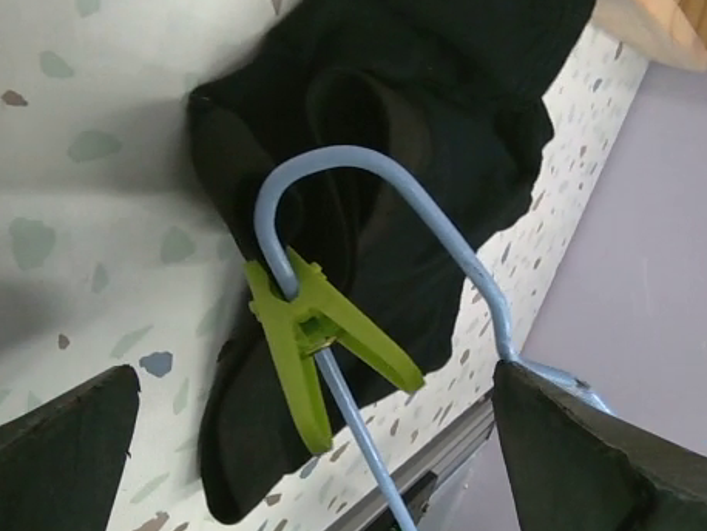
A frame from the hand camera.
Question: If I drew a straight line from the surface at <516, 70> to the surface at <47, 289>, how long would it be?
Answer: They're about 7.2 inches apart.

Question: What's the distance to the surface at <47, 289> from the camera position?
Answer: Estimated at 5.9 inches.

Question: Along the viewing direction, how far away is the surface at <311, 227>?
Answer: Depth: 6.5 inches.

Question: Which sits in front relative to the camera, the surface at <278, 195> or the surface at <516, 70>?
Answer: The surface at <278, 195>.

Question: Estimate the camera's range to the surface at <221, 266>.
Answer: It's 7.9 inches away.

Question: At what distance from the camera does the surface at <504, 47> appear?
Answer: The camera is 8.8 inches from the surface at <504, 47>.

Question: How far is the surface at <504, 47> from the surface at <278, 195>?
Answer: That's roughly 5.5 inches.

Question: Depth of the surface at <286, 260> from the viewer?
Answer: About 5.2 inches from the camera.

